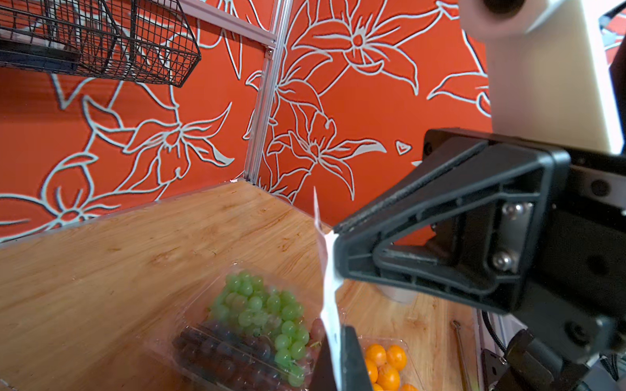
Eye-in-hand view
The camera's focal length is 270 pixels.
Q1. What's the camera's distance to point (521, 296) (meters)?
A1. 0.111 meters.

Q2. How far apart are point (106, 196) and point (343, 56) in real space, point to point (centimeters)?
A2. 62.7 centimeters.

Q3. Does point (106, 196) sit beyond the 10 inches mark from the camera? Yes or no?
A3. Yes.

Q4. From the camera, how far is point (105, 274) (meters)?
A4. 0.435 meters.

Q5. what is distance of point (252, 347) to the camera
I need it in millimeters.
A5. 319 millimeters.

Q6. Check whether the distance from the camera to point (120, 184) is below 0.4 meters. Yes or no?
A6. No.

